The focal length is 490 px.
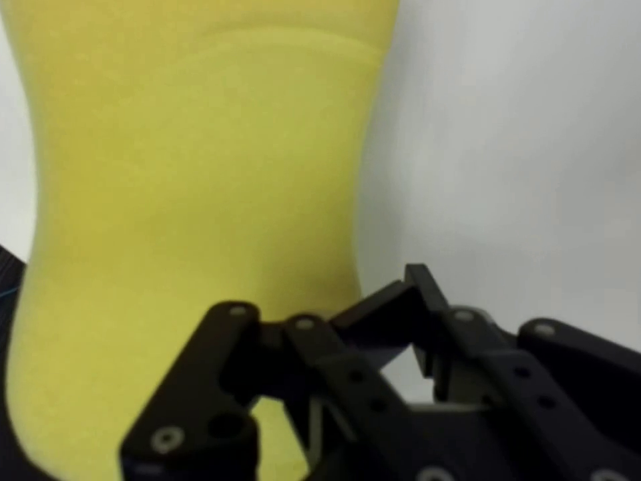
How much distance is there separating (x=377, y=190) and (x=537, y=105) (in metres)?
0.088

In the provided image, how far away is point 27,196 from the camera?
21.5cm

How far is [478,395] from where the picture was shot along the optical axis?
107 millimetres

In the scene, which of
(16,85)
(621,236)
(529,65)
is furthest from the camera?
(621,236)

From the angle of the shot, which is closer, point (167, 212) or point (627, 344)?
point (167, 212)

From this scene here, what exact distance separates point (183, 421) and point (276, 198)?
104 millimetres

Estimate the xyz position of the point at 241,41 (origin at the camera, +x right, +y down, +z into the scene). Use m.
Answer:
(-0.027, -0.067, 0.164)

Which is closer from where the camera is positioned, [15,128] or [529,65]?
[15,128]

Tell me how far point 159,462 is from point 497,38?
226 mm

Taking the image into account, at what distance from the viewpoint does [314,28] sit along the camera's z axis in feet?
0.545

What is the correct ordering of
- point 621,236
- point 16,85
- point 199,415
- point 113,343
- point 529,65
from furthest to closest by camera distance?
1. point 621,236
2. point 529,65
3. point 16,85
4. point 113,343
5. point 199,415

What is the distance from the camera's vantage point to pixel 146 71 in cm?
16.3

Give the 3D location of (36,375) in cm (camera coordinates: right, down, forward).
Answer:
(-9.3, 4.4, 15.9)

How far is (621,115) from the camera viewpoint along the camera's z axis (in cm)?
24.3

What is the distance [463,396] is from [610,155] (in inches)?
7.39

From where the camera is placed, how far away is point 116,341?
16.5cm

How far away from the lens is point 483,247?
0.813ft

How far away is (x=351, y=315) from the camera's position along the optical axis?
0.133 meters

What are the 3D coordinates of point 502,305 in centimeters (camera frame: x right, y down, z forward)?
(9.5, 3.4, 25.5)

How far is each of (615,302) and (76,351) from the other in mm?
258

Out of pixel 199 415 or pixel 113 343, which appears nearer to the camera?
pixel 199 415

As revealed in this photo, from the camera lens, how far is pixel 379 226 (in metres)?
0.239

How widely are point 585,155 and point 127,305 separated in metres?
0.222
